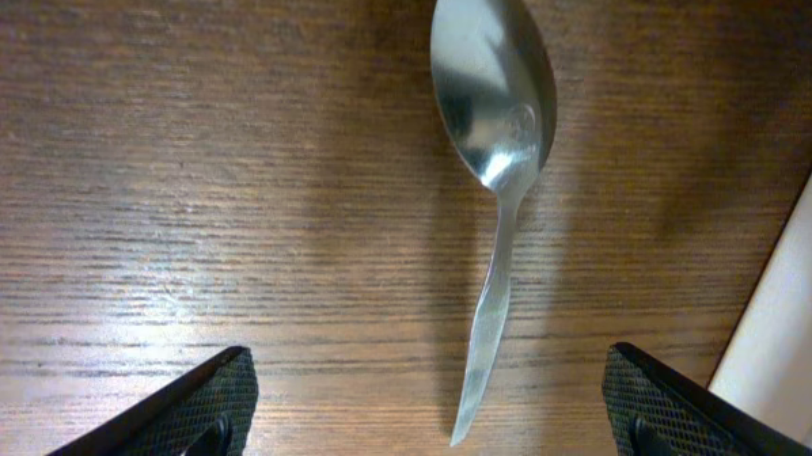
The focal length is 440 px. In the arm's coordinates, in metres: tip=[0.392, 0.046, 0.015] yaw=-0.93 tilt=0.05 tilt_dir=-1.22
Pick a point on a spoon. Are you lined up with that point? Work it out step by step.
Spoon: pixel (490, 63)
Going straight down, the gripper lands at: (425, 294)
Error right in the image ≈ 0.013 m
Error up in the image ≈ 0.060 m
Image right, in the arm's axes = (cos(yaw), sin(yaw)) = (cos(-0.93), sin(-0.93)) = (0.598, -0.802)
Image up, in the arm's axes = (-sin(yaw), cos(yaw)) = (0.802, 0.598)
Move = error right * image right + error up * image up = 0.013 * (0.598, -0.802) + 0.060 * (0.802, 0.598) = (0.056, 0.025) m
New position = tip + move = (0.392, 0.046) + (0.056, 0.025) = (0.448, 0.071) m
Length of the move = sqrt(0.056^2 + 0.025^2) = 0.061 m
Lined up (within 0.02 m)? 0.061 >= 0.02, so no
